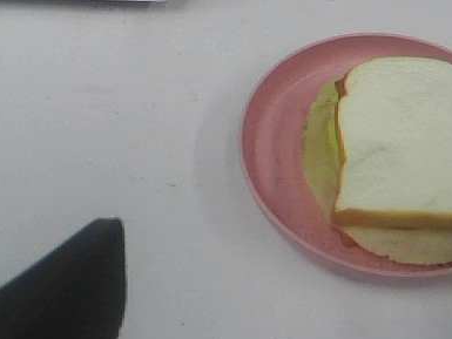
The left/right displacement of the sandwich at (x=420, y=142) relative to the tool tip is 8.7 centimeters to the right.
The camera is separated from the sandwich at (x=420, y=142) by 38.7 centimeters.
